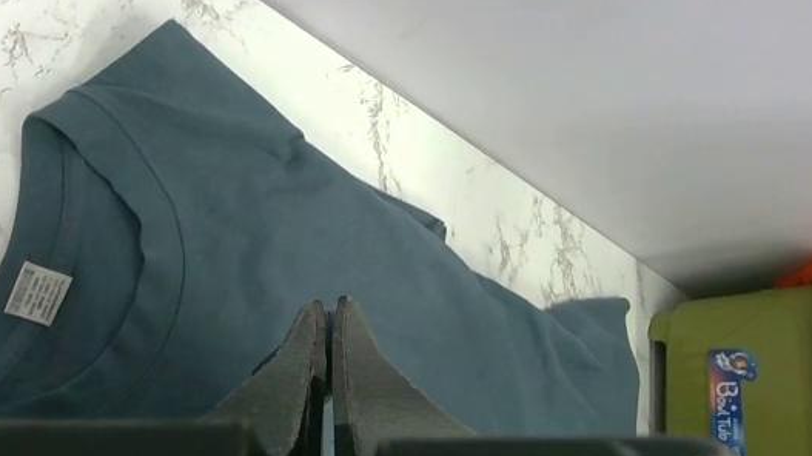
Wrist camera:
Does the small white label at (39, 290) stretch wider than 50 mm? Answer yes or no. no
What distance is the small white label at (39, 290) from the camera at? 297 mm
